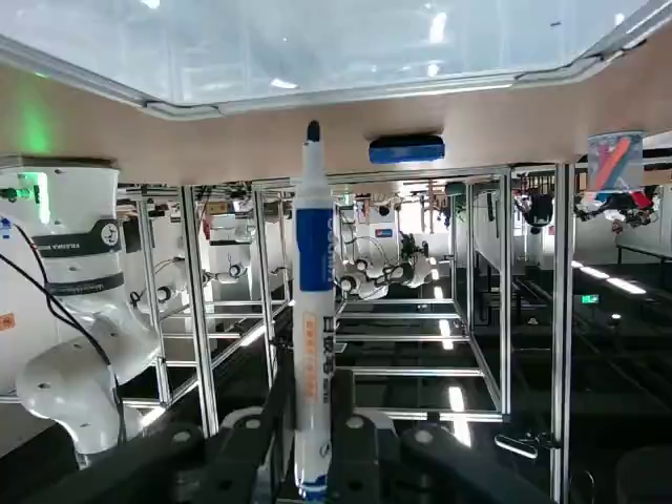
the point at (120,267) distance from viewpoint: 720 mm
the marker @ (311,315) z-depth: 132 mm
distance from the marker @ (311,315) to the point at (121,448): 62 mm
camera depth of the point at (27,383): 603 mm
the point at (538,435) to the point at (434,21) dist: 1366 mm
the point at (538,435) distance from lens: 1238 mm
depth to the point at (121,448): 97 mm
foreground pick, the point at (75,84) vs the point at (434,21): the point at (434,21)
